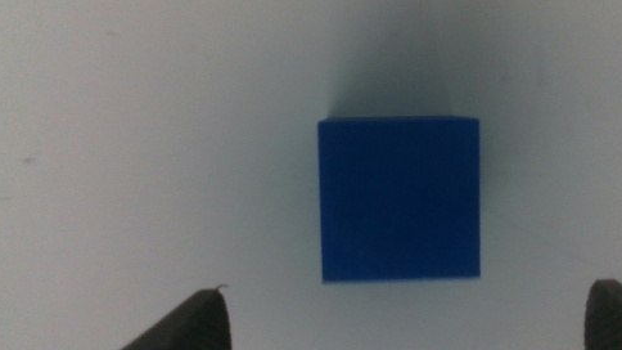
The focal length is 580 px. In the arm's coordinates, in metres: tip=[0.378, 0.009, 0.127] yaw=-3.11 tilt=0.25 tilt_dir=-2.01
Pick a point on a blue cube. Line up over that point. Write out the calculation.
Blue cube: pixel (396, 161)
Going straight down, the gripper lands at: (377, 251)
Error right in the picture: about 0.007 m
Error up in the picture: about 0.028 m
Picture right, in the arm's axes = (cos(yaw), sin(yaw)) = (cos(-3.11), sin(-3.11)) = (-1.000, -0.032)
Picture up, in the arm's axes = (-sin(yaw), cos(yaw)) = (0.032, -1.000)
Move = error right * picture right + error up * picture up = 0.007 * (-1.000, -0.032) + 0.028 * (0.032, -1.000) = (-0.006, -0.028) m
Goal = tip + move = (0.378, 0.009) + (-0.006, -0.028) = (0.372, -0.019) m
Distance to move = sqrt((-0.006)^2 + (-0.028)^2) = 0.029 m
Lined up already (within 0.02 m)? 0.029 >= 0.02, so no
